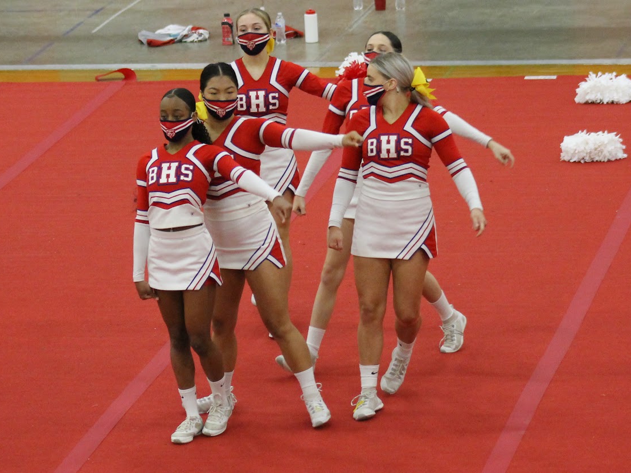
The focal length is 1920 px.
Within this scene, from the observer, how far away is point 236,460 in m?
8.67

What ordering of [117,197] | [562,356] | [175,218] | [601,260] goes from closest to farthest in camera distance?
[175,218] < [562,356] < [601,260] < [117,197]

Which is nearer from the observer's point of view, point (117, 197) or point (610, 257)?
point (610, 257)

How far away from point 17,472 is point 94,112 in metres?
11.5

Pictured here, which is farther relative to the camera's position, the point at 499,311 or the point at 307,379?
the point at 499,311

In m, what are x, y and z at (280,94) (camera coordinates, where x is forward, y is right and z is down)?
(10.51, -0.19, -0.78)

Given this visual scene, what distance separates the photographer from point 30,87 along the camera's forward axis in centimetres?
2184

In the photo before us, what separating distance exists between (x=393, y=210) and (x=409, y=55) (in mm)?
14624

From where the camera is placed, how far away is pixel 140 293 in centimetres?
859

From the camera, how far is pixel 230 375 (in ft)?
30.7

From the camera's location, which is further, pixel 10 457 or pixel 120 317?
pixel 120 317

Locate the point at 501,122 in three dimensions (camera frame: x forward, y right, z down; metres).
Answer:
(17.83, 1.73, -1.06)

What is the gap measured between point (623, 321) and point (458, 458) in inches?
100

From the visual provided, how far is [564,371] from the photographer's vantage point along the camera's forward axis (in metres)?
9.85

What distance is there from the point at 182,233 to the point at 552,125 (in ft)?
31.1

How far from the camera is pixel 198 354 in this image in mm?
8786

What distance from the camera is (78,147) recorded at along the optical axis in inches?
708

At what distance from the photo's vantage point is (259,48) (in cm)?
1046

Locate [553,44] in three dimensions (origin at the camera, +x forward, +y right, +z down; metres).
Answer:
(23.46, 2.91, -2.35)

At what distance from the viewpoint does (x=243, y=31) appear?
10.4 meters

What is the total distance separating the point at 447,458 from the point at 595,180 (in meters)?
6.73

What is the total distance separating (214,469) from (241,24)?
2.89 m

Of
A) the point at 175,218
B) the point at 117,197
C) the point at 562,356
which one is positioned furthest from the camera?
the point at 117,197
